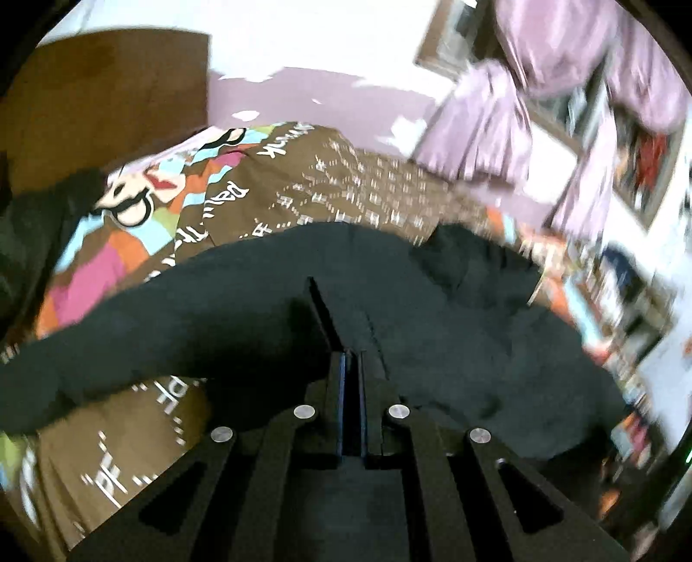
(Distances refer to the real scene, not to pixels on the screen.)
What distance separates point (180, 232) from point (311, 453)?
1.420ft

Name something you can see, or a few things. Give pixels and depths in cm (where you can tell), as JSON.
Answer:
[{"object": "large black garment", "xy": [454, 311], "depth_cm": 35.4}, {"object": "brown cartoon-print cover", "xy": [328, 182]}]

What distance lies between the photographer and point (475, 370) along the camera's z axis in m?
0.278

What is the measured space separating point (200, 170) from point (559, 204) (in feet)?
4.799

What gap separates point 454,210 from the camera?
2.345ft

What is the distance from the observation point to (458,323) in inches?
13.26

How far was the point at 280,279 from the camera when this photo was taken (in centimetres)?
25.5

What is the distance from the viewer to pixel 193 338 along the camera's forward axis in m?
0.191

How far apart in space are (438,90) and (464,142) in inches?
9.77

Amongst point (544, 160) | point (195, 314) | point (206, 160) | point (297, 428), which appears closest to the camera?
point (297, 428)

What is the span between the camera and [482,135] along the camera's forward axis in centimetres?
77.3

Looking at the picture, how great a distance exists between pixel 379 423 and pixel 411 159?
111.5 centimetres

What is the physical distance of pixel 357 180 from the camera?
2.172 ft

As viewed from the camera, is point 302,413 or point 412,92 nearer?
point 302,413

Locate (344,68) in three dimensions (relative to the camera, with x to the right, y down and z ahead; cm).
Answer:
(-0.9, -87.8, 76.8)

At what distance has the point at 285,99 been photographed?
87.5cm

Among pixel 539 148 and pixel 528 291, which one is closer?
pixel 528 291

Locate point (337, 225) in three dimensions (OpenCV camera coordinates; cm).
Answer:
(-1.3, -9.4, 36.2)
